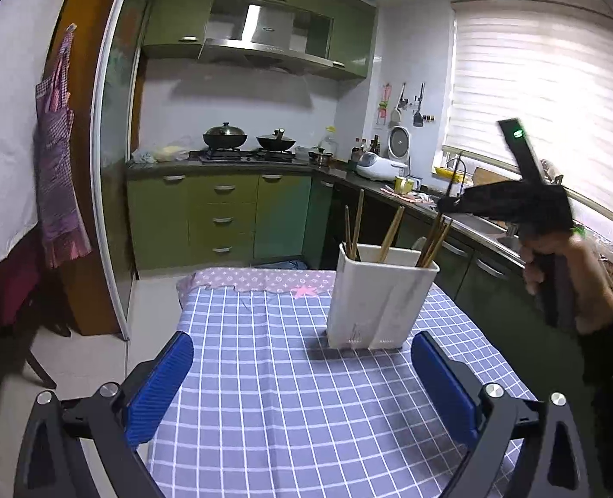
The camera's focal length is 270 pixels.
the spot at pixel column 368, row 280 to the blue-and-white checked tablecloth at column 287, row 432 straight line (meters) ... 0.22
the blue-and-white checked tablecloth at column 287, row 432 z-depth (meters) ... 0.26
closer: the spot at pixel column 374, row 70 or the spot at pixel column 382, row 202 ... spot at pixel column 382, row 202
range to the spot at pixel column 193, row 230 (meters) ... 1.67
viewer distance to the spot at pixel column 368, row 280 (meters) ... 0.34
